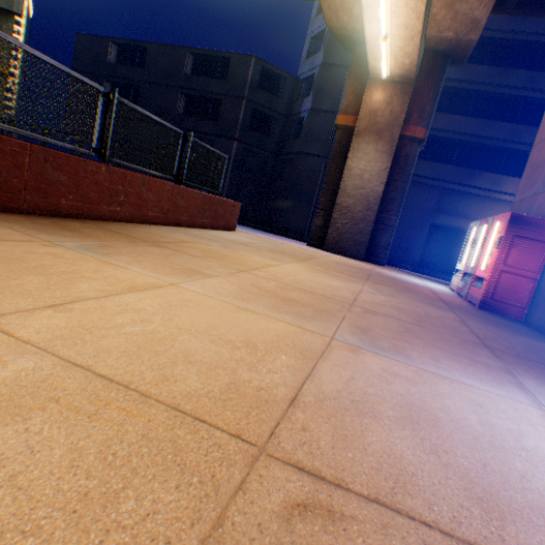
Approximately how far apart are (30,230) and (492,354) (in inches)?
201

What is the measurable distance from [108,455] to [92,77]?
118ft

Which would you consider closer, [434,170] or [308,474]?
[308,474]

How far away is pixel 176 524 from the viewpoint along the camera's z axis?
2.79 feet

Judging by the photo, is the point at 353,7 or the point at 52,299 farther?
the point at 353,7

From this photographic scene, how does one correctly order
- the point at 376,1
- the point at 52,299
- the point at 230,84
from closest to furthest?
the point at 52,299 < the point at 376,1 < the point at 230,84

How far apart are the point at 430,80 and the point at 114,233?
11.3 m

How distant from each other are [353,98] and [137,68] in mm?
23323

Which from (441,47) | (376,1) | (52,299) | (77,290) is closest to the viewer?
(52,299)

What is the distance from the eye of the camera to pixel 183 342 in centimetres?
189

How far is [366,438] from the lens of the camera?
1.38 m

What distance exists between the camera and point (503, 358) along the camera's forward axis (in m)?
3.20

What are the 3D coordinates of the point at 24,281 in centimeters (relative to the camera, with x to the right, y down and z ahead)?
(-161, 6, 225)

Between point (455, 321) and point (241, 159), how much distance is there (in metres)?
23.9

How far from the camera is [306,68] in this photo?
24.6 m

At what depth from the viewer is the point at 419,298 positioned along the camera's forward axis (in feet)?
19.7

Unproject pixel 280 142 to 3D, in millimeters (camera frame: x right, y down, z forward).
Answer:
(721, -10441, 26588)

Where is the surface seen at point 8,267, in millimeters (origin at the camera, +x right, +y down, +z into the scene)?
(-1858, -35, 2451)

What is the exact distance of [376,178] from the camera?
11.4 m

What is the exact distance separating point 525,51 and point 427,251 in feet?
43.8

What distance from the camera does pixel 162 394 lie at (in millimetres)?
1376

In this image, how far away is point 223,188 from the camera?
1014 inches

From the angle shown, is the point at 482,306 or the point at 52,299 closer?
the point at 52,299
